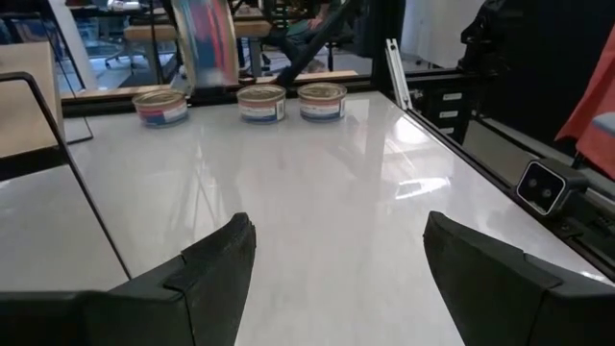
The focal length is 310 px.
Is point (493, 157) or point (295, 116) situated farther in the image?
point (493, 157)

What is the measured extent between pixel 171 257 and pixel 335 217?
0.531 feet

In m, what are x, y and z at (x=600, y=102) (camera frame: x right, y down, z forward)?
(1.689, -0.431, 1.798)

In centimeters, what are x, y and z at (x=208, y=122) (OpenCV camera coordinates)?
(-18.0, -9.4, 54.4)

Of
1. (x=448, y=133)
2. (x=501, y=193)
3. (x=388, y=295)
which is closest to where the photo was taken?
(x=388, y=295)

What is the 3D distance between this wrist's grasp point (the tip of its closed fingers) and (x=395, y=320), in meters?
0.15

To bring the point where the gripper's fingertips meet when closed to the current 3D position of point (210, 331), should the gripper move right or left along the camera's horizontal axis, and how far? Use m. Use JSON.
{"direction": "left", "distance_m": 0.033}

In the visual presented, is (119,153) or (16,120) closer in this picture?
(16,120)

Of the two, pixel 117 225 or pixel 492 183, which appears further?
pixel 492 183

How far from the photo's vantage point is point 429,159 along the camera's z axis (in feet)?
1.40

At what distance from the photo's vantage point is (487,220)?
319mm

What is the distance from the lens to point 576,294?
0.05m

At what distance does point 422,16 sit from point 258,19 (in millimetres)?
2156

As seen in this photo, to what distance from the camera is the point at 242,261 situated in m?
0.09

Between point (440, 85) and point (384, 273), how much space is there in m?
0.56

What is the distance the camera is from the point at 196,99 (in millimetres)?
611

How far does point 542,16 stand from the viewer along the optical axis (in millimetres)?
2024

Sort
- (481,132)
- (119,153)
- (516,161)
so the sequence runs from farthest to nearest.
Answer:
1. (481,132)
2. (516,161)
3. (119,153)

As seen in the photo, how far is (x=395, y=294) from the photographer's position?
0.804ft

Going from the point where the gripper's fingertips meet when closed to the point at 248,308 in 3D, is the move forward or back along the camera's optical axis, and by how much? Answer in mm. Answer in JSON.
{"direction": "forward", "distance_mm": 128}

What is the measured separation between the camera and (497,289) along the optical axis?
7.0cm

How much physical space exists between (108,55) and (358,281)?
4.61m

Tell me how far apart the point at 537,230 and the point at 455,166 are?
12.7 centimetres

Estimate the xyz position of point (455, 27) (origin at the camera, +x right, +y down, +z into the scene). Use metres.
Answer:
(1.315, -1.348, 2.794)

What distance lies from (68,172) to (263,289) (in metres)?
0.34

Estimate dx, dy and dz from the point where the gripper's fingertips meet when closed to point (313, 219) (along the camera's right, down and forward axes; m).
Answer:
(-0.007, 0.026, 0.214)

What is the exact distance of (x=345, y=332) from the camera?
21.9 cm
